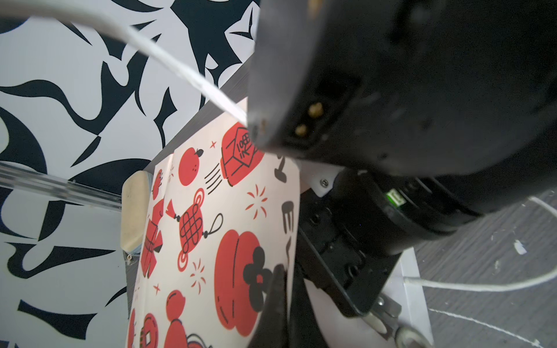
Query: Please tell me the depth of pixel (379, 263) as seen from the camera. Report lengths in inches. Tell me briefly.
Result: Seen from the camera, pixel (379, 263) lies at a depth of 4.6 inches.
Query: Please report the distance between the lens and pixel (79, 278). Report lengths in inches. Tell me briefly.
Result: Seen from the camera, pixel (79, 278) lies at a depth of 16.0 inches.
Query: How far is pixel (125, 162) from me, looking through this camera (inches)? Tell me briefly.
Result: The depth of pixel (125, 162) is 21.5 inches.
